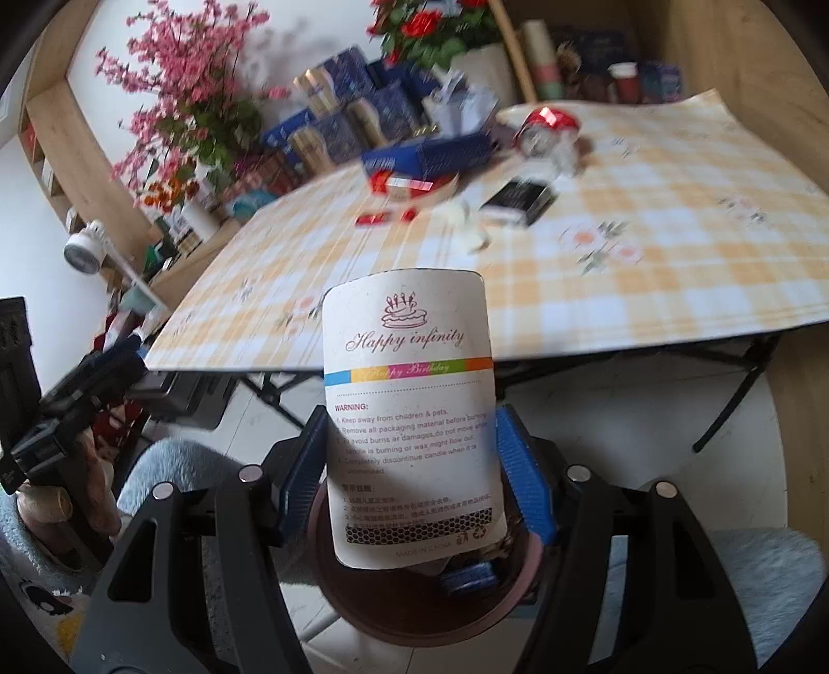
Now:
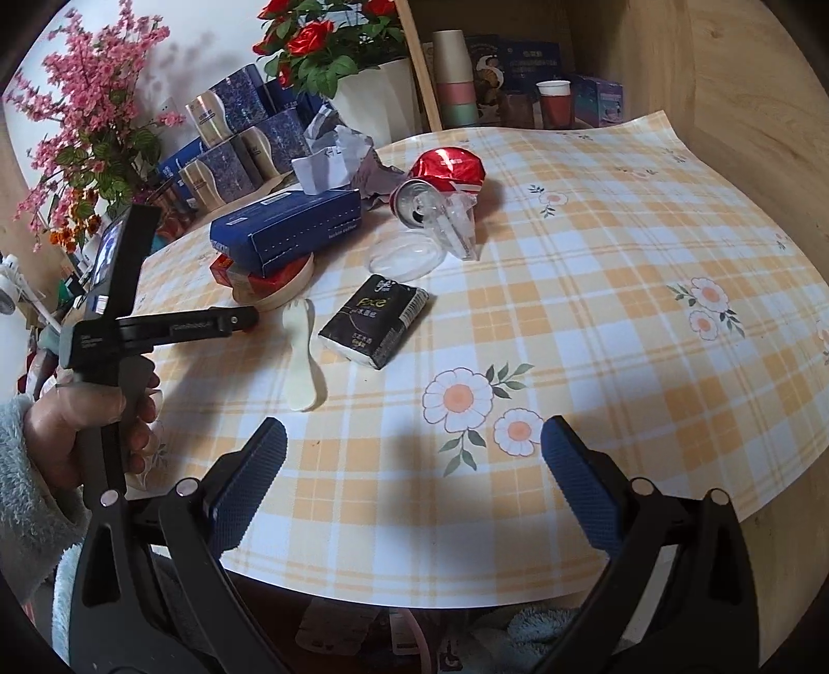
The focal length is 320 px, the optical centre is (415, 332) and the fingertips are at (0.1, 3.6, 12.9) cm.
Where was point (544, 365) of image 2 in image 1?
[636, 224]
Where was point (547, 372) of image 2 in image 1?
[638, 227]
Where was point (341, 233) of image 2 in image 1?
[477, 163]
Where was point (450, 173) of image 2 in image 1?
[557, 121]
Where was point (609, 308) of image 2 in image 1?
[674, 202]
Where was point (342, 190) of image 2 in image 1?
[475, 134]
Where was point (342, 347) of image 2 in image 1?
[500, 213]
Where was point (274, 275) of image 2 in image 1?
[431, 181]
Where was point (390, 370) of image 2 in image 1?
[534, 227]
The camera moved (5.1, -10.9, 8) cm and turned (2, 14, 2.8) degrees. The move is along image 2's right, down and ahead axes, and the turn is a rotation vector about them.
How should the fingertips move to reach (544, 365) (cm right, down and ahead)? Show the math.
Same point in image 1: (636, 224)
Lens distortion: too large to triangulate
Depth by eye ≈ 17.1 cm
Right of the camera ≈ 7.4 cm
Down from the camera ≈ 1.9 cm
Offset = (right, down, depth) - fingertips = (7.4, 1.9, 17.1) - (0.1, 3.6, 12.9) = (7.3, -1.7, 4.2) cm
Would the fingertips close on that exact spot? no
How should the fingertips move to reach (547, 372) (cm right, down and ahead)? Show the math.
Same point in image 1: (638, 227)
Lens distortion: too large to triangulate
Depth by eye ≈ 16.7 cm
Right of the camera ≈ 7.4 cm
Down from the camera ≈ 2.2 cm
Offset = (right, down, depth) - fingertips = (7.4, 2.2, 16.7) - (0.1, 3.6, 12.9) = (7.3, -1.4, 3.8) cm
Would the fingertips close on that exact spot? no
